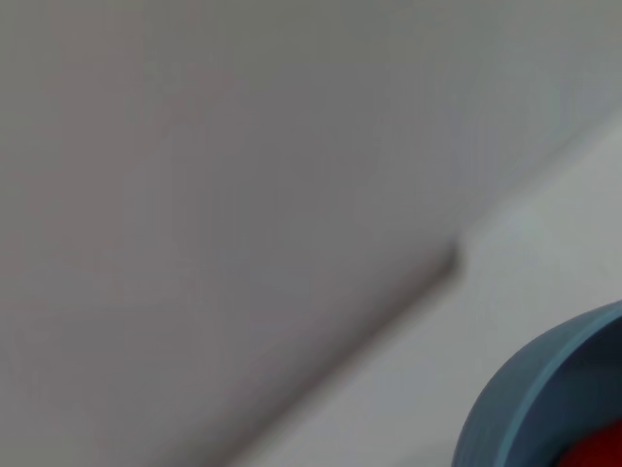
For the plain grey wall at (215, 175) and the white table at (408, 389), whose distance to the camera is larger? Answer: the white table
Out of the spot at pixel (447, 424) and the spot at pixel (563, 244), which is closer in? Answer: the spot at pixel (447, 424)
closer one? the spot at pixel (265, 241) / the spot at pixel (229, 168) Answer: the spot at pixel (229, 168)
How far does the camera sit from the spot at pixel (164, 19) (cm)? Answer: 23.9 cm
